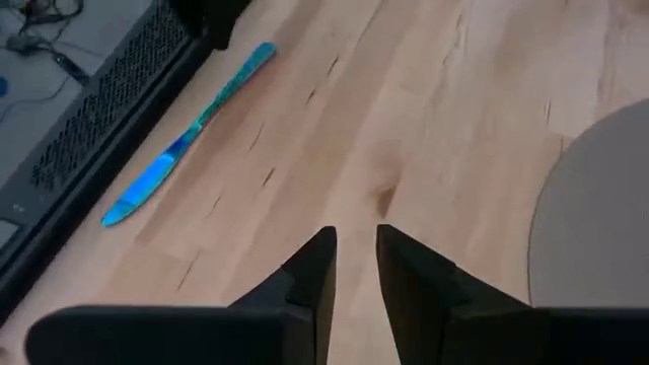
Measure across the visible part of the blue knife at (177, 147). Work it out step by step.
True size: about 22.7 cm
Endpoints: (108, 225), (271, 43)
Size in pixels = sqrt((271 - 108)^2 + (225 - 43)^2) = 244 px
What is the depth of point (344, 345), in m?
0.21
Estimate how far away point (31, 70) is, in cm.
155.0
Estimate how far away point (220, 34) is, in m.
0.26
